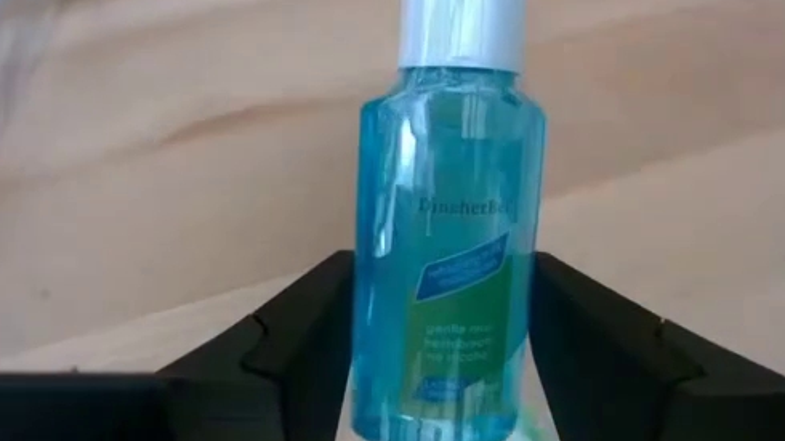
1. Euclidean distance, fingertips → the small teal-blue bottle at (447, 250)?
0.020 m
